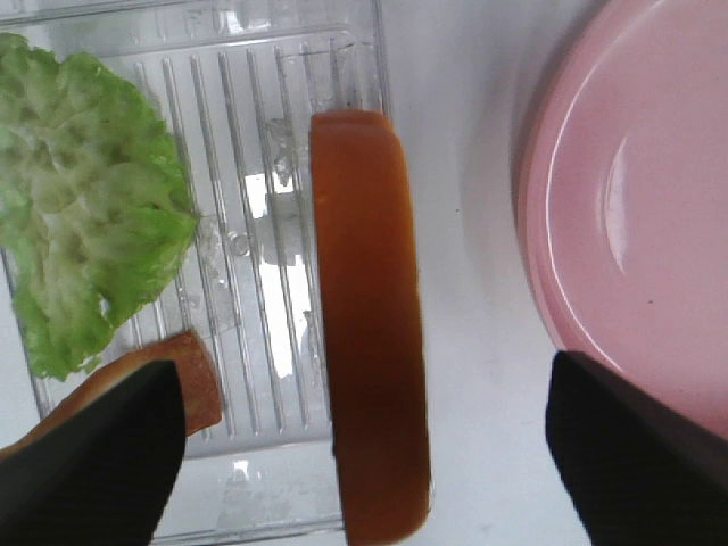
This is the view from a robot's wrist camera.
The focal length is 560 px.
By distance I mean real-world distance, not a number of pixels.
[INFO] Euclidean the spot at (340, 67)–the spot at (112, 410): 17 cm
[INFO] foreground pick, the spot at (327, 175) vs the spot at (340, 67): the spot at (327, 175)
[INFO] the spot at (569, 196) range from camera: 23 cm
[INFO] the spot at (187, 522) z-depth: 26 cm
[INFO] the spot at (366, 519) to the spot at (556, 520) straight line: 19 cm
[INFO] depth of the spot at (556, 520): 27 cm
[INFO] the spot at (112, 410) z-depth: 9 cm
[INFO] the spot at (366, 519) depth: 11 cm
